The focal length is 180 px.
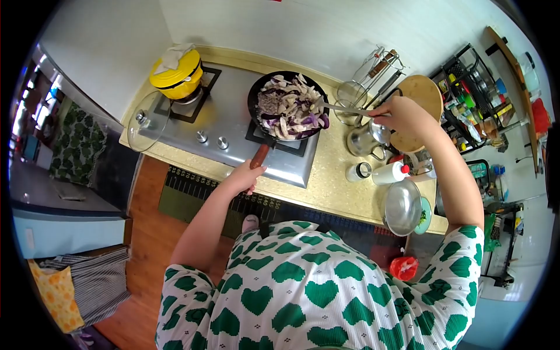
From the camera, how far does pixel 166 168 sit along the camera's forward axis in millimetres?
1358

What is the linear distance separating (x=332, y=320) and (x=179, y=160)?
0.686 m

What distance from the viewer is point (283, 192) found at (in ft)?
2.149

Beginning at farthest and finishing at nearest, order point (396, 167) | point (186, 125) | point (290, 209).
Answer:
point (290, 209) → point (186, 125) → point (396, 167)

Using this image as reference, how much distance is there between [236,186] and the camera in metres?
0.419

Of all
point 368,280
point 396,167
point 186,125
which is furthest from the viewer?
point 186,125

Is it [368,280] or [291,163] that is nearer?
[368,280]

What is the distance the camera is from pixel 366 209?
695mm

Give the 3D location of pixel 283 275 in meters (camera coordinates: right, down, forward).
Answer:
(-0.002, 0.161, 0.234)

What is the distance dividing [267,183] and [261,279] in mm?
439

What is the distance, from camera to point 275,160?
66.4cm

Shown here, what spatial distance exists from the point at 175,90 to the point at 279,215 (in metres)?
1.203

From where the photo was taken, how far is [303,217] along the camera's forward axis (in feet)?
4.887

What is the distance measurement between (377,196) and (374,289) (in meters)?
0.582

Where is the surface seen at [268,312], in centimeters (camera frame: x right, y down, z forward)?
(-2.1, 18.8, 17.6)

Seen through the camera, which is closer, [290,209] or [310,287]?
[310,287]

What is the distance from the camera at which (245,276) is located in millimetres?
239

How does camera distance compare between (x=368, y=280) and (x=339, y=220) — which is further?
(x=339, y=220)

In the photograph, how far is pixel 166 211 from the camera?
1.245 m

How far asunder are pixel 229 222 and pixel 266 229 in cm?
103.3

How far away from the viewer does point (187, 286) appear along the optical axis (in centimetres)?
22.8

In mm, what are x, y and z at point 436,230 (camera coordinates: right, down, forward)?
(887, 371, 729)

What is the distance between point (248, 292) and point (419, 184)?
983 mm
